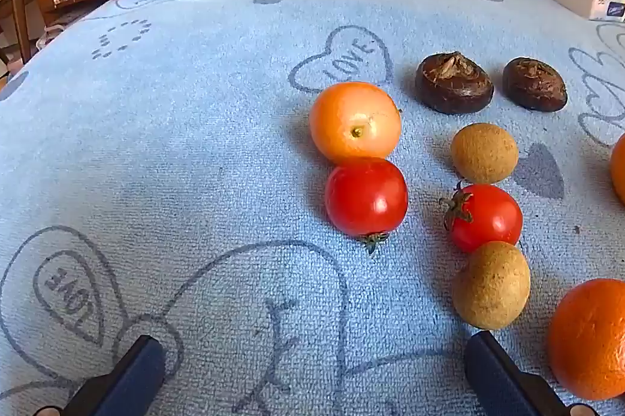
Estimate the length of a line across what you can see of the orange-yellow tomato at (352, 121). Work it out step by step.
Physical size ≈ 3.6 cm
Endpoints: (309, 126), (400, 116)
Apparent size = √((400 − 309)² + (126 − 116)²) = 92 px
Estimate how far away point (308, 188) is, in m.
0.147
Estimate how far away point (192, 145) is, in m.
0.165
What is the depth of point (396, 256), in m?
0.128
